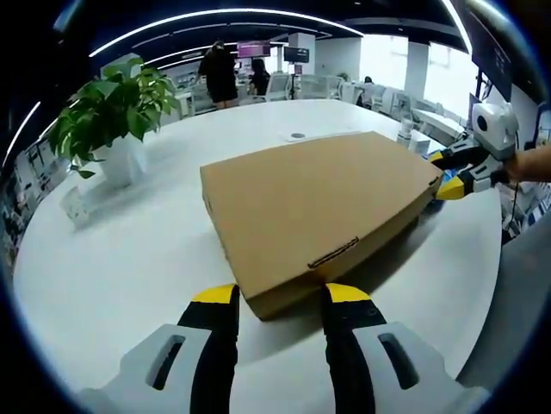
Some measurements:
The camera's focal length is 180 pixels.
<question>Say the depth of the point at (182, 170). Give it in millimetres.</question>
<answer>365 millimetres</answer>
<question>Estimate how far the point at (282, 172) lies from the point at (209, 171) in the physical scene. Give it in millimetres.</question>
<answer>77 millimetres</answer>
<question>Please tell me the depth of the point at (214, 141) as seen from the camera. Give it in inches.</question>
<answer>18.9 inches</answer>
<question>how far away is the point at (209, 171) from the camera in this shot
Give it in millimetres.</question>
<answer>178 millimetres</answer>
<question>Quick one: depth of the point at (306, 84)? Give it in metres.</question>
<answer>2.645 metres</answer>
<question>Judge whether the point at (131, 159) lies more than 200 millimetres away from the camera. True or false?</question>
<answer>true</answer>
